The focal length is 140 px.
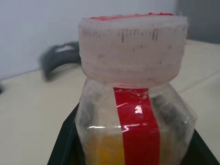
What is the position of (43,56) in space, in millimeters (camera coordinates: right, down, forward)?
(-202, -80, 411)

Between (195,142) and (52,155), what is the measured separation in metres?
0.066

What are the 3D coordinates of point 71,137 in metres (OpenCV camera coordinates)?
(-0.017, 0.025, 0.061)

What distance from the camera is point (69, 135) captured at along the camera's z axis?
6.2 cm

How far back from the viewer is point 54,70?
0.436m

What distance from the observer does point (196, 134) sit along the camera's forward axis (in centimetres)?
6.8

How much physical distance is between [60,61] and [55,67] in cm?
2.2

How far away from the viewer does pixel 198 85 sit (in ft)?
0.979

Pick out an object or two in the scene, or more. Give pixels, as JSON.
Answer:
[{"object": "red-and-white cap", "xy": [132, 48]}]

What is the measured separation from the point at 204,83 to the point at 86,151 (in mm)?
336

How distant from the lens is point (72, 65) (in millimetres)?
461

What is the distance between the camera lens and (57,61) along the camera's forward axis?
1.311ft

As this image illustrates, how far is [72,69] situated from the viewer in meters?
0.436

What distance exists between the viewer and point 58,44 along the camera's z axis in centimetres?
46.0
